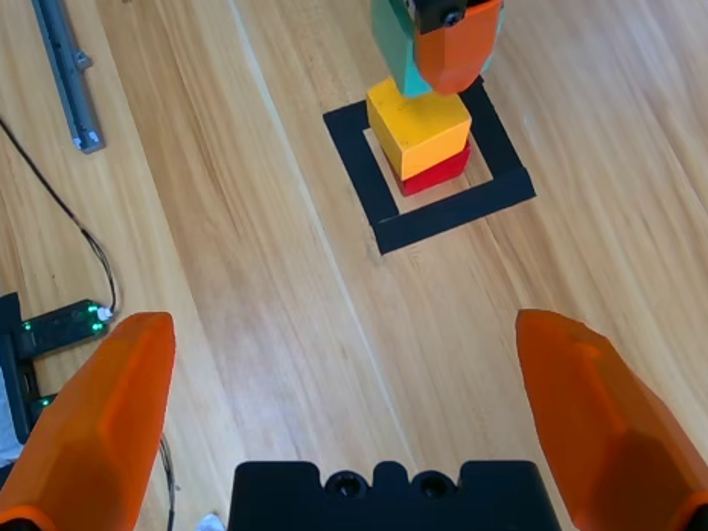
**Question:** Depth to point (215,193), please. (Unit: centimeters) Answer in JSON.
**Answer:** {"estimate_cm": 38.5}

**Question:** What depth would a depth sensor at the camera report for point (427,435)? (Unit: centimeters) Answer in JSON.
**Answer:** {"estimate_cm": 34.5}

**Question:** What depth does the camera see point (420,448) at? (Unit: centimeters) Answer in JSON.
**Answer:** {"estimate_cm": 34.4}

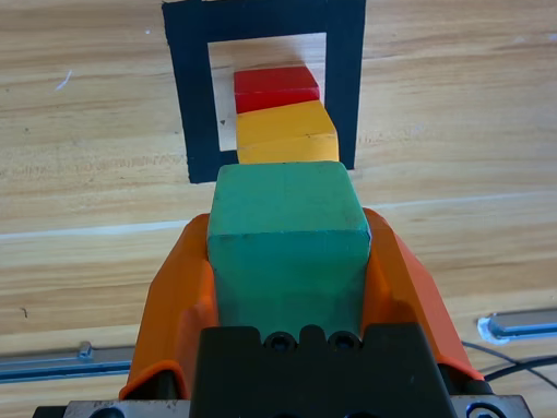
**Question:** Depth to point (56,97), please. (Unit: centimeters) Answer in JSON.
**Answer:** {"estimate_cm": 22.8}

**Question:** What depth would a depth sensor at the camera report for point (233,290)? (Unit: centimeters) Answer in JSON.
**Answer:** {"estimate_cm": 11.7}

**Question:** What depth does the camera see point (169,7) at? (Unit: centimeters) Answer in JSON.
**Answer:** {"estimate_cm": 21.0}

